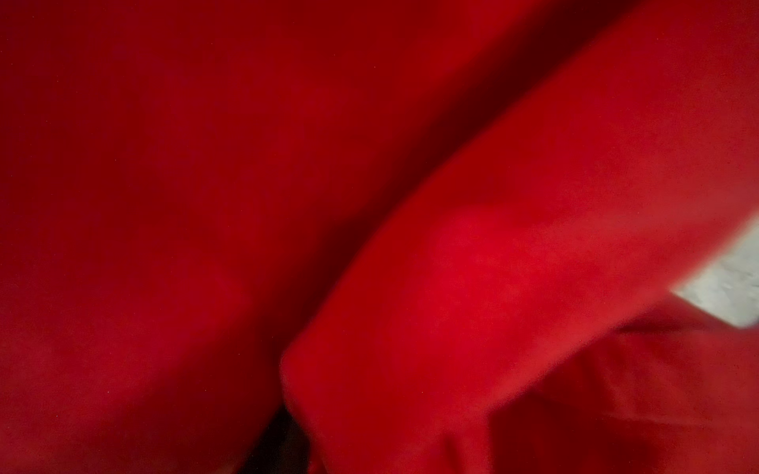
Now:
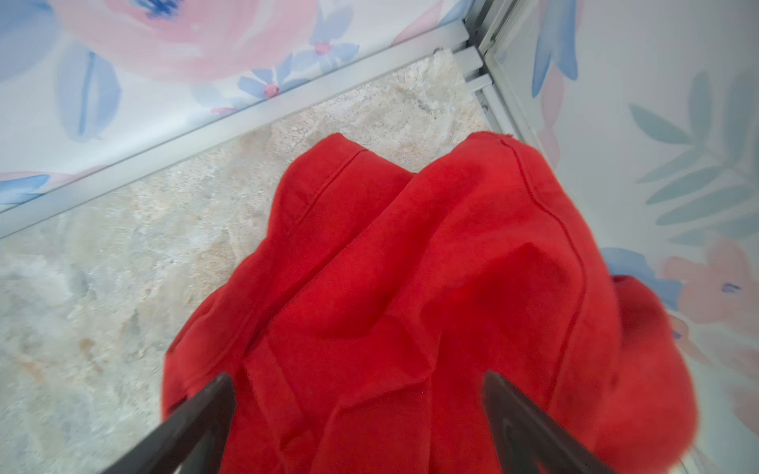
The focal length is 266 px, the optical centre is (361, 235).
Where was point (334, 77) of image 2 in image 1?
out of view
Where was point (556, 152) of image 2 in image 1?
out of view
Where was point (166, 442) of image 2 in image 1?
on the gripper
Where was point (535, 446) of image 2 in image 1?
on the gripper
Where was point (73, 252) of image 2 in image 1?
out of view
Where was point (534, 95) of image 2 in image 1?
out of view
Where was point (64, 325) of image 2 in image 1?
out of view
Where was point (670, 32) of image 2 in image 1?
out of view
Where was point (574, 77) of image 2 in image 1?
out of view
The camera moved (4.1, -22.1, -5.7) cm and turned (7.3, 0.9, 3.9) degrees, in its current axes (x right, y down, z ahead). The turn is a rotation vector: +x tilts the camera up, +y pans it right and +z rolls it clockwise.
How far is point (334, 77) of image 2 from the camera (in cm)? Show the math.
Same point in image 1: out of view, so can't triangulate
Depth ≈ 24.1 cm
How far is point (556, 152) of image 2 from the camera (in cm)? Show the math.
Same point in image 1: out of view, so can't triangulate
Depth ≈ 26.8 cm
